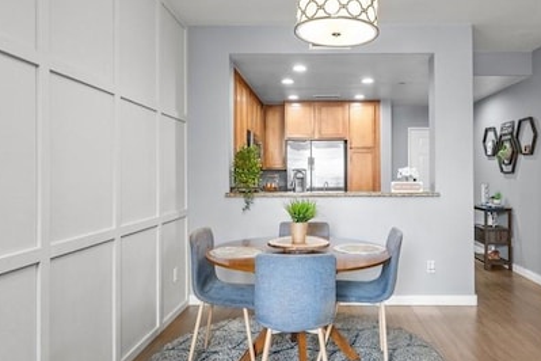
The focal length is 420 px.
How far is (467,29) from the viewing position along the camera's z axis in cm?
374

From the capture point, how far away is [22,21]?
182 cm

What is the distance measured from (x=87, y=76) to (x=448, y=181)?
10.1ft

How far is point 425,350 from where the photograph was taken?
2839 mm

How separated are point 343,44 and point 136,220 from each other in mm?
1785

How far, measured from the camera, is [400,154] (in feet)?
25.0

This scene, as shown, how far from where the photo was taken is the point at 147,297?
315 cm

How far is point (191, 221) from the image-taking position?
160 inches

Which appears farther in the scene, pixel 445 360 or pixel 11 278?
pixel 445 360

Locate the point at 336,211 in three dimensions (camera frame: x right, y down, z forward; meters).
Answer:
(0.64, 0.28, 3.99)

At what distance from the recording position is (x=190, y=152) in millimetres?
4048

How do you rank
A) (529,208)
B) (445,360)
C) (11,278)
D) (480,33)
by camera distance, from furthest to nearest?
(529,208) → (480,33) → (445,360) → (11,278)

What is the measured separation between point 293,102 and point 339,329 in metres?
4.36

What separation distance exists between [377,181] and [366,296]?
443cm

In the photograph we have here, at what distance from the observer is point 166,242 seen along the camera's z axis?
3521 millimetres

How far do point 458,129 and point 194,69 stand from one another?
2.56 meters

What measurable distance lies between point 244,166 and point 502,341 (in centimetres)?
253

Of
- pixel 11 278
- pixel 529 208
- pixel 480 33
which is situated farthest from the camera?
pixel 529 208

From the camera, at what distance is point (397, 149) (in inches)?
300

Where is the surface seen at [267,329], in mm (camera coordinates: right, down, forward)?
(-4, 769, 2258)

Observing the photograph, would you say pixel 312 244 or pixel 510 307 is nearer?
pixel 312 244

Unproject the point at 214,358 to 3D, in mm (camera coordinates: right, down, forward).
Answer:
(-345, 1150, 2862)

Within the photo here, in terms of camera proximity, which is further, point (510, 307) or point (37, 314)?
point (510, 307)
